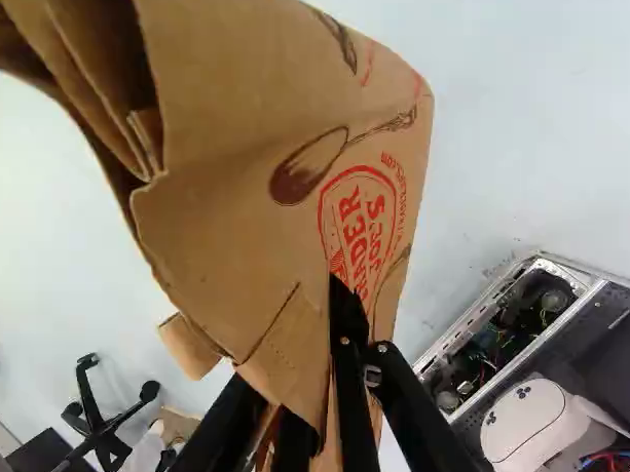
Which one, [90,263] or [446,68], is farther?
[90,263]

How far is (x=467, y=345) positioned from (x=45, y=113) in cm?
180.5

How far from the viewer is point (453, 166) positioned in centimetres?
69.0

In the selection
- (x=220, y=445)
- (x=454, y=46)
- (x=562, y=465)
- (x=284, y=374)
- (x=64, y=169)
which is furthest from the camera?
(x=64, y=169)

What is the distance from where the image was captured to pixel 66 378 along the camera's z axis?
49.41 inches

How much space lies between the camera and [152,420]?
3.673ft

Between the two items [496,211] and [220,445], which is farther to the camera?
[496,211]

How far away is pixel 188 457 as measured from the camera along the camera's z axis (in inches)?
3.10

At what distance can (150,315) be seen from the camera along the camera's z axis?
1.056 metres

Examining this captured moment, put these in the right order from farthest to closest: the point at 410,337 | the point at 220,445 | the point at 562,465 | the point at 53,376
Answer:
the point at 53,376 > the point at 410,337 > the point at 562,465 > the point at 220,445

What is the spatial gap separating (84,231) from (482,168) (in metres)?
1.526

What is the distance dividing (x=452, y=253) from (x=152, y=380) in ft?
4.357

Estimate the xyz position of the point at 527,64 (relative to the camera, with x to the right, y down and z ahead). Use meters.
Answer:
(0.548, -0.445, 0.610)

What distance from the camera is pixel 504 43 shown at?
0.618 metres

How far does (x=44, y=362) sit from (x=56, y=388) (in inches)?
5.92

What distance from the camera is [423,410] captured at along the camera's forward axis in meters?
0.091

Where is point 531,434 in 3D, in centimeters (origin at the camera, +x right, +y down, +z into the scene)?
(30.9, 28.4, 32.2)

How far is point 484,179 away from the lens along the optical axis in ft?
2.209

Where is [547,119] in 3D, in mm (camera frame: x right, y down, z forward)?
(605, -305, 615)

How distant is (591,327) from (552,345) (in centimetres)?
6.8

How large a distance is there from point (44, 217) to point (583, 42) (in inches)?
79.58

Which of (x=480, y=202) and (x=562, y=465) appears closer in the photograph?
(x=562, y=465)

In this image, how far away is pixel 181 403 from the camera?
107.8 cm
